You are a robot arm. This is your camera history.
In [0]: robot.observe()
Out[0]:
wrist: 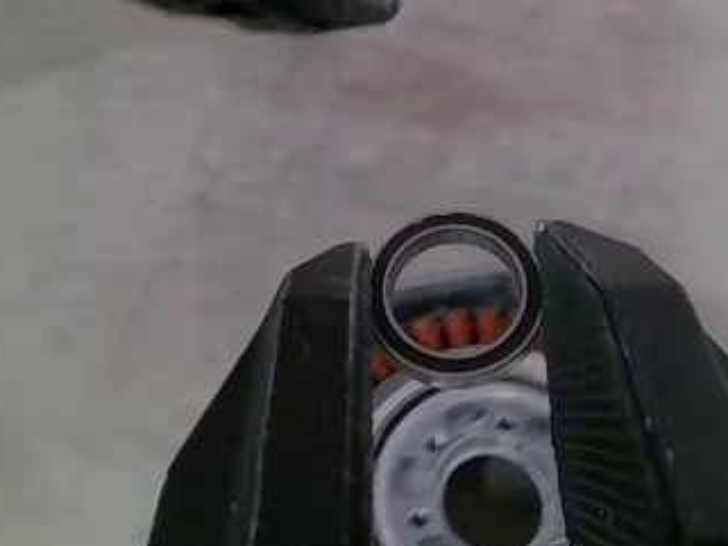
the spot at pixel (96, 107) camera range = 25.3 cm
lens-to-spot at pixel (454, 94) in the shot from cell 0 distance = 25.0 cm
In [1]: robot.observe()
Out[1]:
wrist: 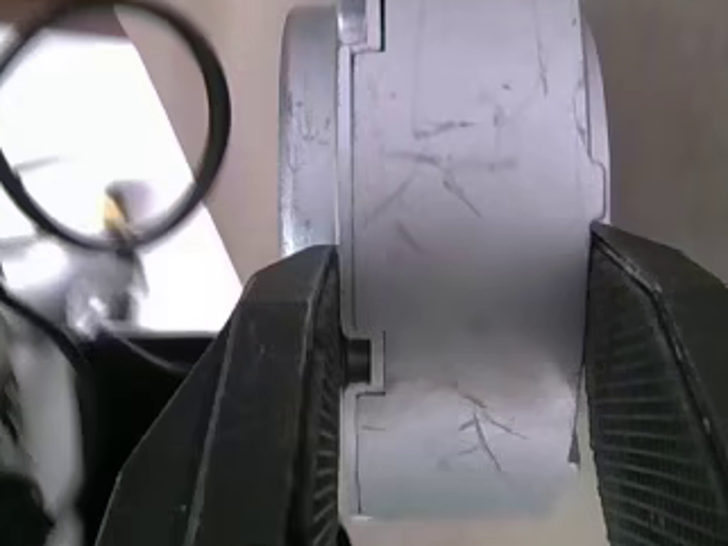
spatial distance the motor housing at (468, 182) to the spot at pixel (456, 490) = 3.6 cm
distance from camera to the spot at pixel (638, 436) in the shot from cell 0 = 6.7 cm
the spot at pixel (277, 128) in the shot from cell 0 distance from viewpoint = 24.7 cm
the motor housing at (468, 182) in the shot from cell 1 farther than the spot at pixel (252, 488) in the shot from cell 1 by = 2.7 cm
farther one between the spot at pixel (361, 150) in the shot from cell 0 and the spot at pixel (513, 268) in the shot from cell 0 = the spot at pixel (361, 150) in the shot from cell 0
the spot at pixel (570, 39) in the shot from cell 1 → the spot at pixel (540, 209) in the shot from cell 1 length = 2.0 cm
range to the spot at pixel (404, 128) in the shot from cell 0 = 24.5 cm
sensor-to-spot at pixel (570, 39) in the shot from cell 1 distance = 9.5 cm
